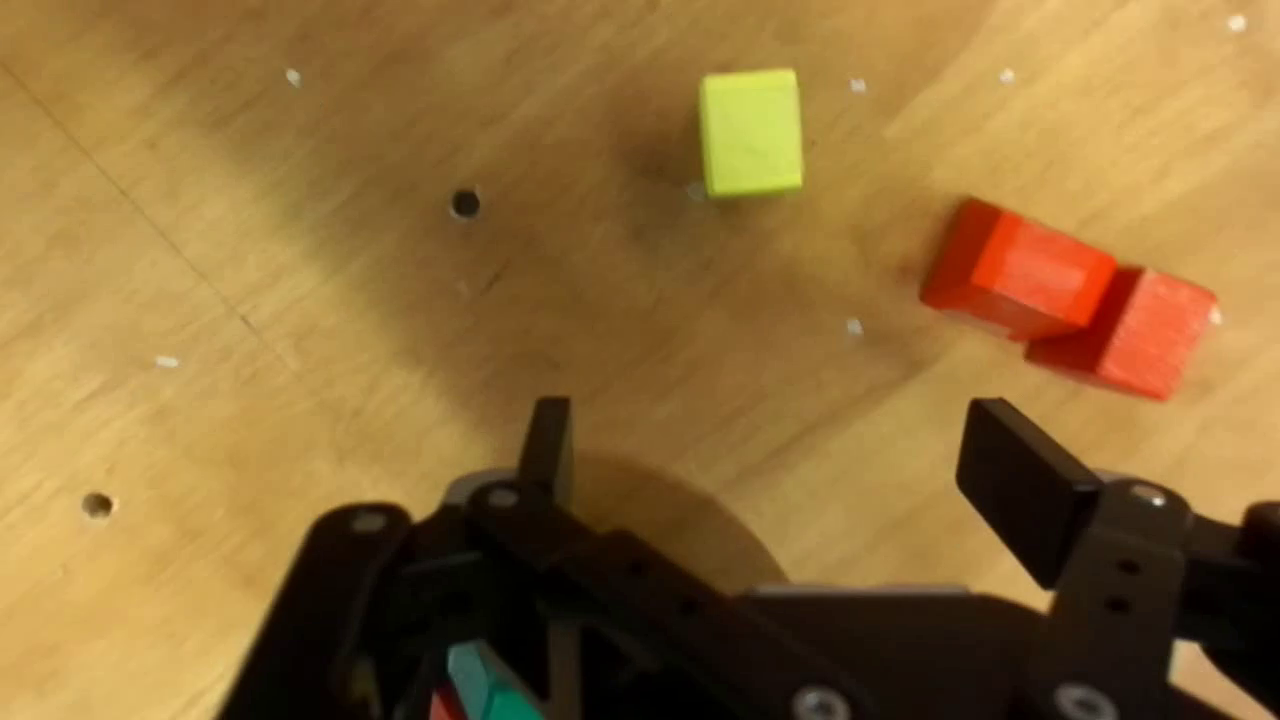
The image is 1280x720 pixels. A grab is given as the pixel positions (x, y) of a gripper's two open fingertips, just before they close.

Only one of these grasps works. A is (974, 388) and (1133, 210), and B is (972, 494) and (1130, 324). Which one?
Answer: A

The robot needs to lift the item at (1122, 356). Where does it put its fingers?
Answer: [[996, 366], [1083, 223]]

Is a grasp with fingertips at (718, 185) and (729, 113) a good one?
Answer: No

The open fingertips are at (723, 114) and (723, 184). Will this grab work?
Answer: No

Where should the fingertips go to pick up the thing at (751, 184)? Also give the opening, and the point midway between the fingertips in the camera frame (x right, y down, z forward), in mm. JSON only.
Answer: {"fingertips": [[655, 152], [812, 148]], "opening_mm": 49, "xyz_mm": [28, -66, 227]}

